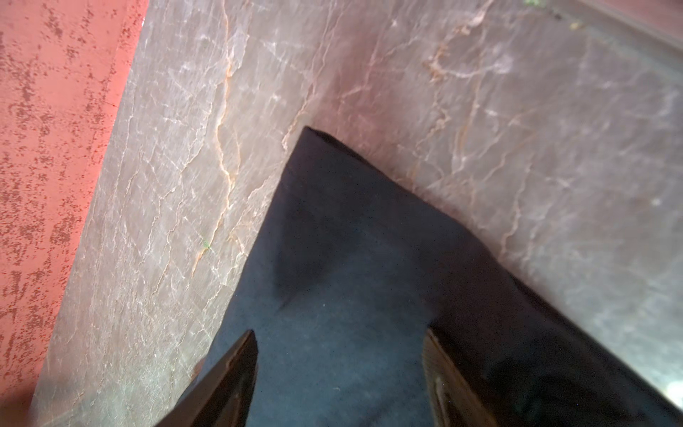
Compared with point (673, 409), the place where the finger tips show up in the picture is higher.
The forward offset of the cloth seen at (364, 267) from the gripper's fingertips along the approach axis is 2.4cm.
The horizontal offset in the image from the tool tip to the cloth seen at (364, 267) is 1.1cm to the right.
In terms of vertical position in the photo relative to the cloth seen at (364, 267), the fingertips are further down.
